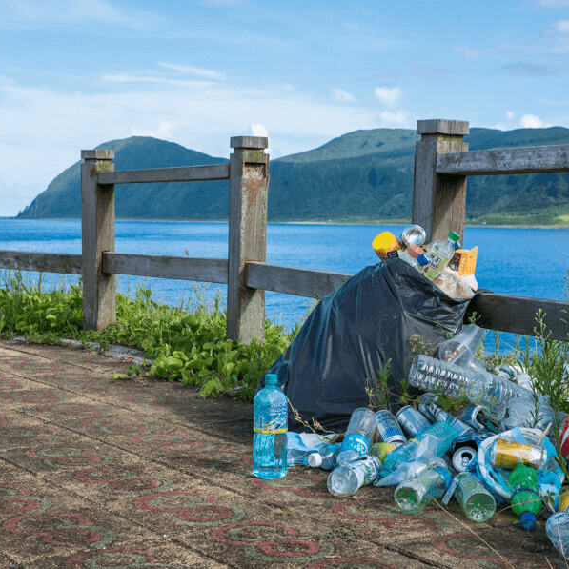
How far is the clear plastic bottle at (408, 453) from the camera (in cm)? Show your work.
Endpoints: (379, 479), (457, 428)
Actual span ≈ 42.3 cm
Span in the image = √((457 - 379)² + (479 - 428)²) = 93 px
Focal length ≈ 750 px
Depth = focal length × actual span / span in the image = 750 × 42.3 / 93 = 341.1 cm
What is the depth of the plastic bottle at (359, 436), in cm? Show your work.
Endpoints: (360, 407), (341, 465)
Actual span ≈ 28.5 cm
Span in the image = √((360 - 341)² + (465 - 407)²) = 61 px
Depth = focal length × actual span / span in the image = 750 × 28.5 / 61 = 350.4 cm
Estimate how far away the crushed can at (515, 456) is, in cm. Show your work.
Endpoints: (490, 451), (546, 461)
Actual span ≈ 23.9 cm
Span in the image = √((546 - 490)² + (461 - 451)²) = 57 px
Depth = focal length × actual span / span in the image = 750 × 23.9 / 57 = 314.5 cm
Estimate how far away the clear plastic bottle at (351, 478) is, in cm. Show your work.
Endpoints: (328, 490), (378, 459)
Actual span ≈ 25.3 cm
Span in the image = √((378 - 328)² + (490 - 459)²) = 59 px
Depth = focal length × actual span / span in the image = 750 × 25.3 / 59 = 321.6 cm
